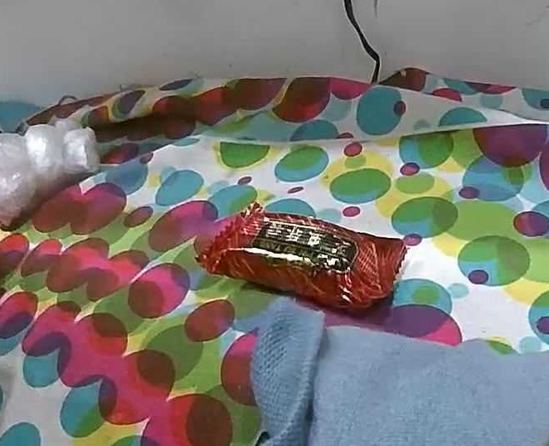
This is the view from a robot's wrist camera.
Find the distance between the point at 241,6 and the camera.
10.1 in
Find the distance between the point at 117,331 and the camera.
6.5 in
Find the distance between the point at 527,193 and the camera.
6.5 in
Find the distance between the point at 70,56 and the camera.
12.4 in
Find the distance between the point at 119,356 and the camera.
6.2 in
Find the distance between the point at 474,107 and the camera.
7.6 in
